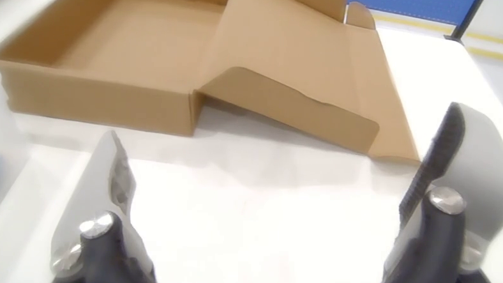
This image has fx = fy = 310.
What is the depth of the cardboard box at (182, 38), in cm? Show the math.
Physical size ~ 49.1 cm
Opposite edges: (33, 21), (386, 62)
Apparent size = sqrt((386 - 33)**2 + (62 - 21)**2) = 355 px
Depth = focal length * physical size / apparent size = 310 * 49.1 / 355 = 42.9 cm
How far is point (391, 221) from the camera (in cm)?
30.5
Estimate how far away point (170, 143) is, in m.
0.334
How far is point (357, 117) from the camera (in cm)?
31.7
